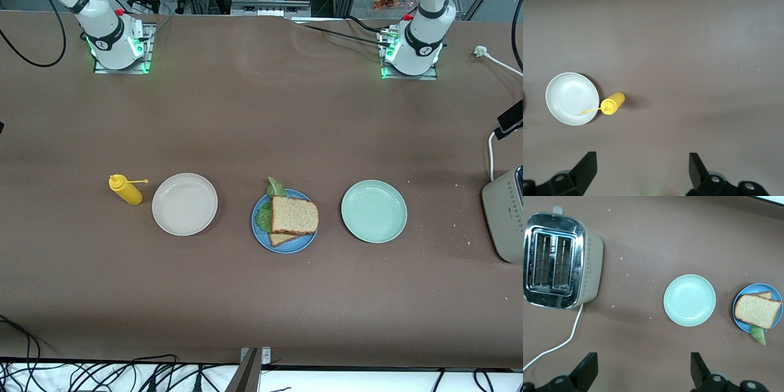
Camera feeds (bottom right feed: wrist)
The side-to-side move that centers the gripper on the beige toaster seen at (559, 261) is 24.6 cm to the left.
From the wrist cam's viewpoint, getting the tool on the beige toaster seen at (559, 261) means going up.
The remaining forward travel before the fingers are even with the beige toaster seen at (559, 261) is 27.0 cm.
